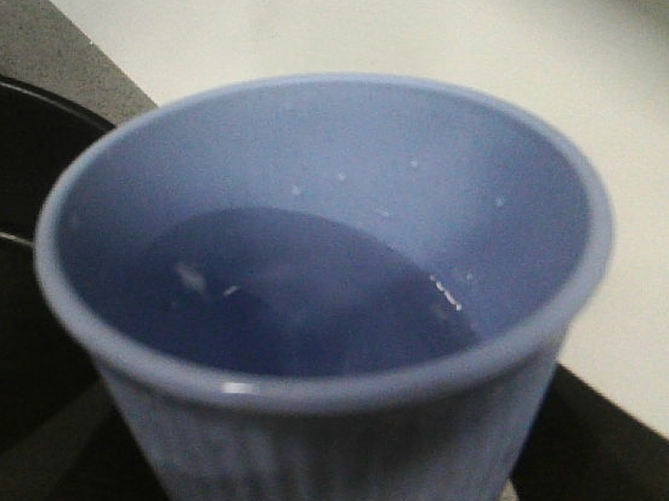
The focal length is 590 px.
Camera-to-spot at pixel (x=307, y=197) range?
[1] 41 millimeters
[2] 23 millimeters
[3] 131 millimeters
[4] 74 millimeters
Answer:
3
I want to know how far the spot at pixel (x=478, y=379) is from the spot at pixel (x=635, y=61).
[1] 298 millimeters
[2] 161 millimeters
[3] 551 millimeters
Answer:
1
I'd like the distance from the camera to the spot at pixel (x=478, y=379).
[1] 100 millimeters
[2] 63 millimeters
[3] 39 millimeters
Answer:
2
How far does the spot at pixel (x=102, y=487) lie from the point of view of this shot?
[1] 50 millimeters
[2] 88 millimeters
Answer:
2
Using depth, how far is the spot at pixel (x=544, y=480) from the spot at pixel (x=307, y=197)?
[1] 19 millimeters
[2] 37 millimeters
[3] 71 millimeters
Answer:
3
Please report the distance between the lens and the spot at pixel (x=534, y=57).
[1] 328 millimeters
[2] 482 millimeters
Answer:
1
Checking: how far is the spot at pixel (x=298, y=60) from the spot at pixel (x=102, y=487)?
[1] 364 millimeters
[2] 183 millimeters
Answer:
1
